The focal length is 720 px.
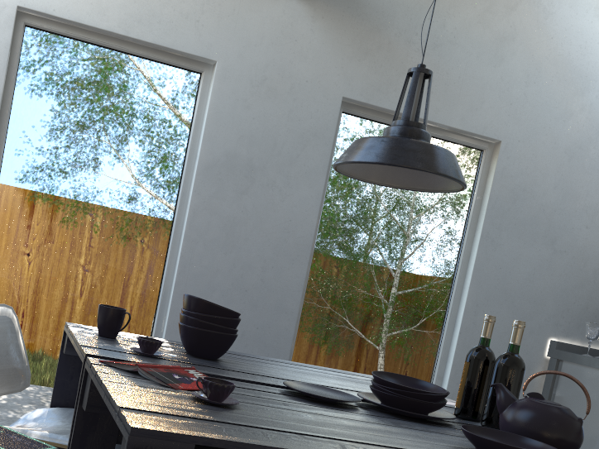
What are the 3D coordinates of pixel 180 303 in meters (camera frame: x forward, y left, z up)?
(3.63, 0.60, -0.39)

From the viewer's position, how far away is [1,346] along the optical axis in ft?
8.25

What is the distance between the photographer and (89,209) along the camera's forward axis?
3.55m

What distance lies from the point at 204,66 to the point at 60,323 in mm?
1492

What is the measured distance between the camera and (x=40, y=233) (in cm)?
345

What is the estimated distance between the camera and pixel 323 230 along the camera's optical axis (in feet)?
13.2

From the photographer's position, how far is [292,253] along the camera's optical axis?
12.7 feet

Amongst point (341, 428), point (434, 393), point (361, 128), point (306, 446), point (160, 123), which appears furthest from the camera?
point (361, 128)

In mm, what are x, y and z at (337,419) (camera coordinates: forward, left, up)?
(1835, -95, -496)

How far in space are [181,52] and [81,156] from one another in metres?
0.71

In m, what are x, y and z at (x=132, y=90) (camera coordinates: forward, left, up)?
(3.64, 0.82, 0.67)

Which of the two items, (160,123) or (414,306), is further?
(414,306)

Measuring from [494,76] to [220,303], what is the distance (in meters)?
1.98

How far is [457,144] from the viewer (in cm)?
432

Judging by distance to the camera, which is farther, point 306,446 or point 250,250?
point 250,250

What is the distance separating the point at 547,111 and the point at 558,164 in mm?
307

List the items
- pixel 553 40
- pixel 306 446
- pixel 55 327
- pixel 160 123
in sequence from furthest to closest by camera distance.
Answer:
1. pixel 553 40
2. pixel 160 123
3. pixel 55 327
4. pixel 306 446

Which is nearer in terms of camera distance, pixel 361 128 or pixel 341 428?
pixel 341 428

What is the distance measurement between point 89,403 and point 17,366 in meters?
0.88

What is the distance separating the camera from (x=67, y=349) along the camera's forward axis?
103 inches

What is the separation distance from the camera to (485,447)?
176 centimetres

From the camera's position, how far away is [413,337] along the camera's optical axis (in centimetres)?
422

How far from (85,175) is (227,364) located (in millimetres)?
1527
